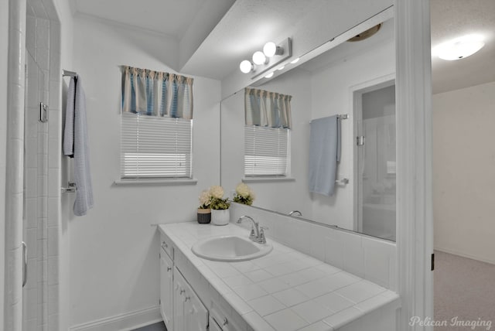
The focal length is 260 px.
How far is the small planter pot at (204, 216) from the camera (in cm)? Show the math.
Edge pixels: (204, 208), (204, 224)
True size ≈ 14.4 cm
Size in the image = 224 - 208 = 16 px
Depth = focal length * true size / size in the image = 260 * 14.4 / 16 = 234.0 cm
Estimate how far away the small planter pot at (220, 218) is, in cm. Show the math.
Edge pixels: (211, 217), (229, 217)
True size ≈ 16.6 cm
Size in the image = 229 - 211 = 18 px
Depth = focal length * true size / size in the image = 260 * 16.6 / 18 = 239.8 cm
